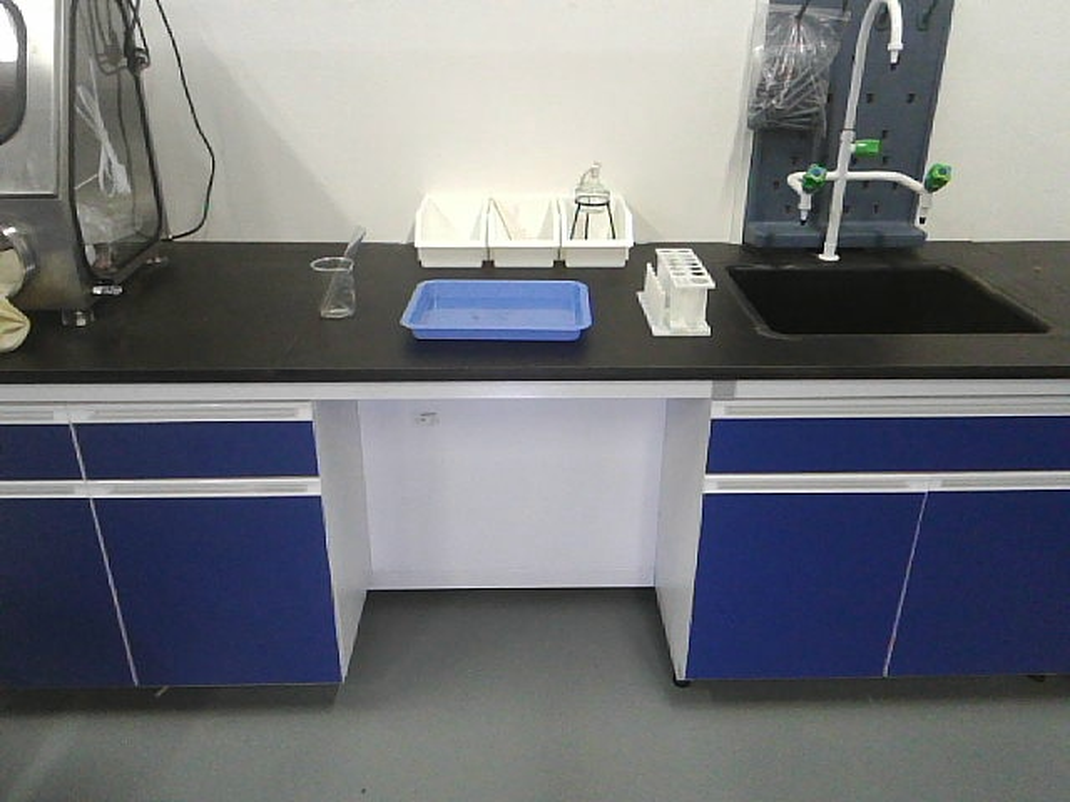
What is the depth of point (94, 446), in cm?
140.7
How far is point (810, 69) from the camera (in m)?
1.763
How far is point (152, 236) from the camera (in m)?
1.965
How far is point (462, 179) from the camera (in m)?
1.909
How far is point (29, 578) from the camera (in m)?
1.500
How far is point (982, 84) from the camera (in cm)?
179.9
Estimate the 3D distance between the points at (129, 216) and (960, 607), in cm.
197.7
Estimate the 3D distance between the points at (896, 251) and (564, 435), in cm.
88.5
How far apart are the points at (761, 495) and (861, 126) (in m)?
0.950
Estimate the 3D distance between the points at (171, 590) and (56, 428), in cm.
37.1
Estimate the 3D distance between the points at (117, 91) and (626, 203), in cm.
114.0
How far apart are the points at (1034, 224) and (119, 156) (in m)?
2.129
